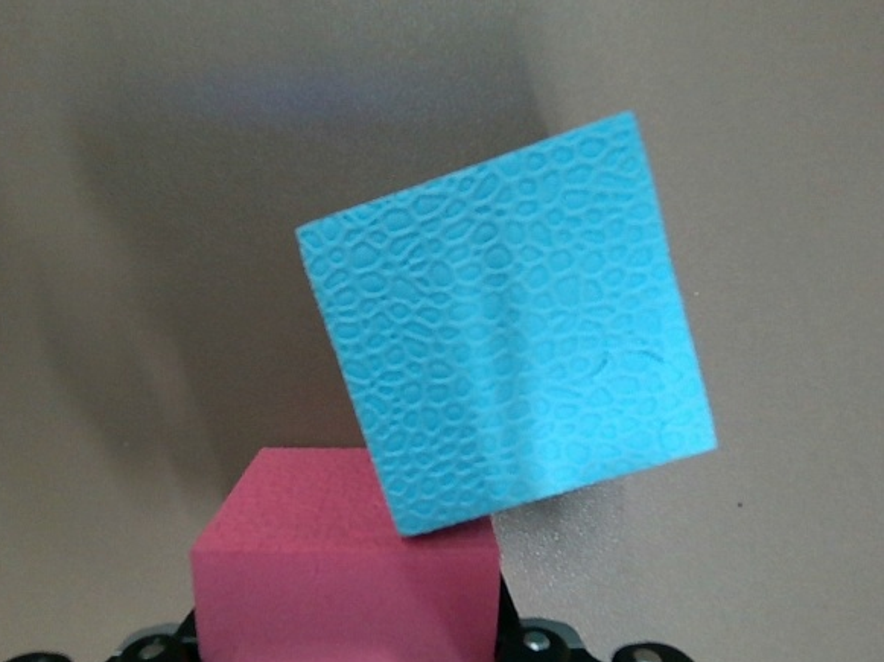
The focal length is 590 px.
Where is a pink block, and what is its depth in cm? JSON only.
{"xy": [341, 624], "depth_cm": 11.1}
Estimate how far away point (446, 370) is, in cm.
10.0
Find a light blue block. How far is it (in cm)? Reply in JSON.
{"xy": [499, 300], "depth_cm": 9.8}
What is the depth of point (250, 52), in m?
0.151
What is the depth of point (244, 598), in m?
0.110
